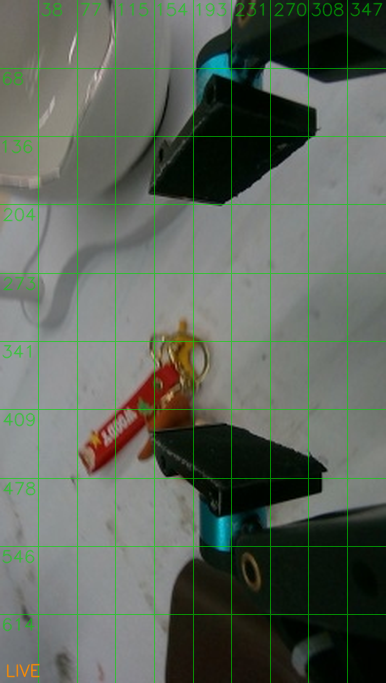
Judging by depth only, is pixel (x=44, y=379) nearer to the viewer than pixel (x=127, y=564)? No.
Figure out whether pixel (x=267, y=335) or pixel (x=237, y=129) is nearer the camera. Pixel (x=237, y=129).
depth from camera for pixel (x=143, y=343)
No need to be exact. Roughly 224 millimeters.
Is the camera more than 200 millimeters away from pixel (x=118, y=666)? Yes.
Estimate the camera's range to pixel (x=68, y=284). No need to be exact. Roughly 269 millimeters.
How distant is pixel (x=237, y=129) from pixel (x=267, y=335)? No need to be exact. Roughly 104 millimeters.
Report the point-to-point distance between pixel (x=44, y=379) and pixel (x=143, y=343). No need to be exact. Roughly 130 millimeters.
